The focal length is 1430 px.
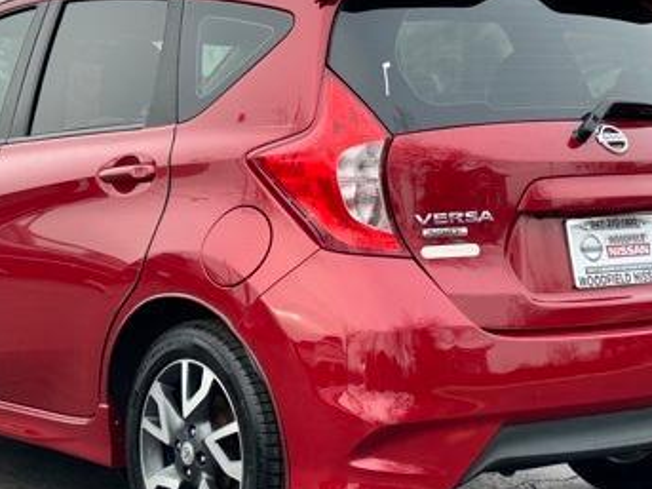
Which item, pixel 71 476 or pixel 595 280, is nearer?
pixel 595 280

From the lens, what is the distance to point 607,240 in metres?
3.75

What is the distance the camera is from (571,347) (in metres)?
3.57

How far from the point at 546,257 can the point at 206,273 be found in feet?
2.86

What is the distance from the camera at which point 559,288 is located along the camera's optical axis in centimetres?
364

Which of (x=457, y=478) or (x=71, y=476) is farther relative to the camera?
(x=71, y=476)

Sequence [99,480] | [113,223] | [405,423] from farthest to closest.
[99,480], [113,223], [405,423]

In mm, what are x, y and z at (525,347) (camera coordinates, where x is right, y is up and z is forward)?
(489, -252, 3529)

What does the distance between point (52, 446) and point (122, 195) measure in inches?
33.7

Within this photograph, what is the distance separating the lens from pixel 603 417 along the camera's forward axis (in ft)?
12.0

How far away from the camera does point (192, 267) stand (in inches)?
148

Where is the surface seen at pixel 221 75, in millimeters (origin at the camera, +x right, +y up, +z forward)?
(-291, 472, 3994)

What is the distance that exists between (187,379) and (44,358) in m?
0.68

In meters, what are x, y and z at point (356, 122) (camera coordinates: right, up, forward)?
(0.08, 0.30, 3.58)

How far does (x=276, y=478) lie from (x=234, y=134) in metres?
0.91

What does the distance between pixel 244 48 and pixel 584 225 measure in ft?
3.43

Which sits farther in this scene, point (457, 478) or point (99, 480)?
point (99, 480)

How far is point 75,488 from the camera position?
4915 millimetres

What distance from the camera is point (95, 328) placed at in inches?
162

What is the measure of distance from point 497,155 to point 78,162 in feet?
4.38

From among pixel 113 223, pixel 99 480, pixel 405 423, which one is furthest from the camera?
pixel 99 480

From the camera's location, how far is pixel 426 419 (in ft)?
11.3

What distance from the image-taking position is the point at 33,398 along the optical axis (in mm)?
4431
